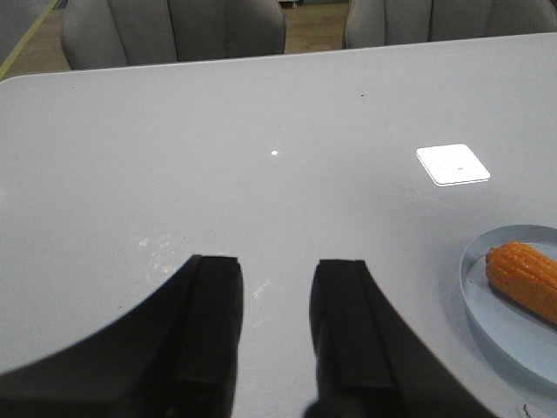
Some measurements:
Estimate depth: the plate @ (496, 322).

The plate @ (496, 322) sits about 0.391 meters away.

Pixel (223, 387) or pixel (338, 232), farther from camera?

Pixel (338, 232).

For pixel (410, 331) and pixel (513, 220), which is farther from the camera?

The farther one is pixel (513, 220).

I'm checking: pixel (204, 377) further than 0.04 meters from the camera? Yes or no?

Yes

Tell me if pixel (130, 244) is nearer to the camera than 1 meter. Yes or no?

Yes

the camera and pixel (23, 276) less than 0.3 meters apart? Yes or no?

No

